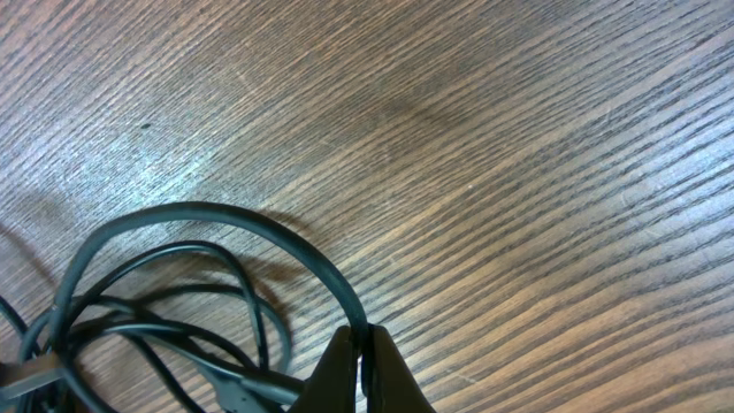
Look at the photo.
### distance from camera to the surface at <704, 324>? Reply in plain English.
The camera sees the surface at <704, 324> at a depth of 0.139 m.

### distance from camera to the surface at <511, 145>? Reply in plain English.
The camera sees the surface at <511, 145> at a depth of 0.123 m.

### distance from camera to the surface at <573, 81>? Reply in plain English.
The camera sees the surface at <573, 81> at a depth of 0.116 m.

### distance from camera to the surface at <134, 207>? Reply in plain English.
The camera sees the surface at <134, 207> at a depth of 0.140 m.

### distance from camera to the surface at <637, 285>? Reply in plain English.
The camera sees the surface at <637, 285> at a depth of 0.136 m.

